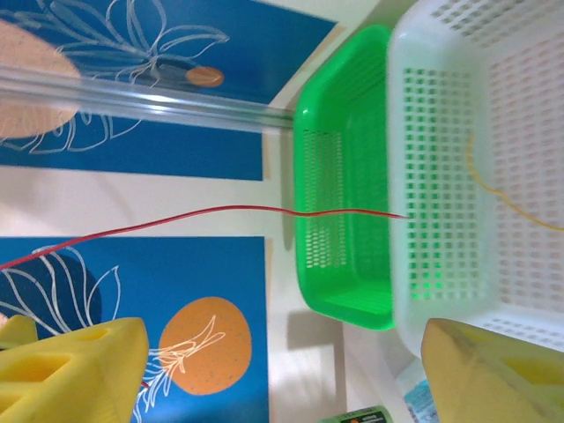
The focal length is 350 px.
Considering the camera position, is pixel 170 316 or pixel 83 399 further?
pixel 170 316

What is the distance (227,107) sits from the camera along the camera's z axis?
2.121 ft

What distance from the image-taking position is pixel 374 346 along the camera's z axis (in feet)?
1.80

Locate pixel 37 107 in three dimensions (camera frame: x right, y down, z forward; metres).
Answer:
(-0.390, -0.168, 0.551)

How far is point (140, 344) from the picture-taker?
92 mm

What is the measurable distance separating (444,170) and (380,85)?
0.22 metres

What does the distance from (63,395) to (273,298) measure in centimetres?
61.1

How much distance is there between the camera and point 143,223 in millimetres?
588

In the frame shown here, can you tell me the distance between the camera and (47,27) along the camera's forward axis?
0.43m

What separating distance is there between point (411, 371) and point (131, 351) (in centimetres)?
46.5

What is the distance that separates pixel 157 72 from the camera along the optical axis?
1.784ft

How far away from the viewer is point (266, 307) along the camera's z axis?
0.65 meters

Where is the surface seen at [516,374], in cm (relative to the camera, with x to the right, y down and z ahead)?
(4.5, 3.1, 6.6)

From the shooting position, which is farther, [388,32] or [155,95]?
[155,95]

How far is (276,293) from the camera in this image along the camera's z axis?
661 millimetres

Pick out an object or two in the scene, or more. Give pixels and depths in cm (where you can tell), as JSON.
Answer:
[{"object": "yellow cable", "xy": [492, 189]}, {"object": "green basket", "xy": [339, 203], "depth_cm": 61.8}]

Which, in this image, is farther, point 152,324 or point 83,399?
point 152,324

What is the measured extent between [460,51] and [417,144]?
0.11 meters
